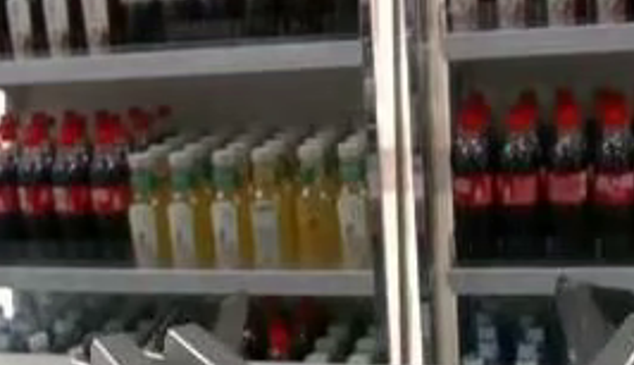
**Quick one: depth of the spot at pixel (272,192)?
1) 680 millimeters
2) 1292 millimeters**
2)

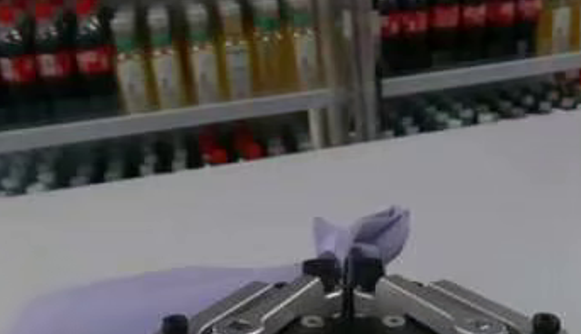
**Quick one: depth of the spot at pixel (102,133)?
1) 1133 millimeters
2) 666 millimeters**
1)

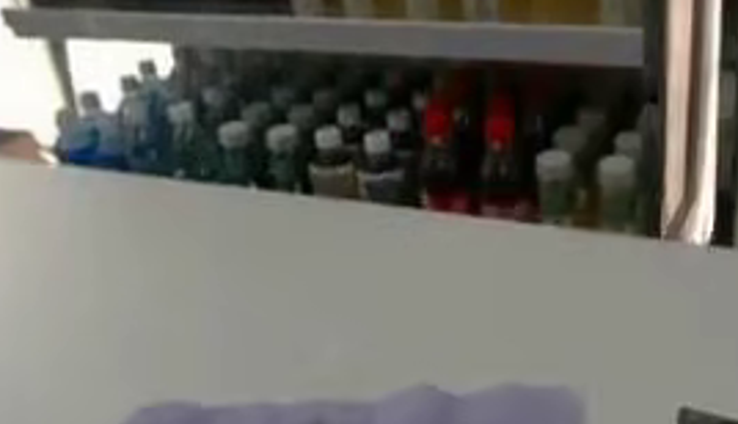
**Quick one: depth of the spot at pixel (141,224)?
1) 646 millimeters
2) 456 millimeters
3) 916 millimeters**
2)

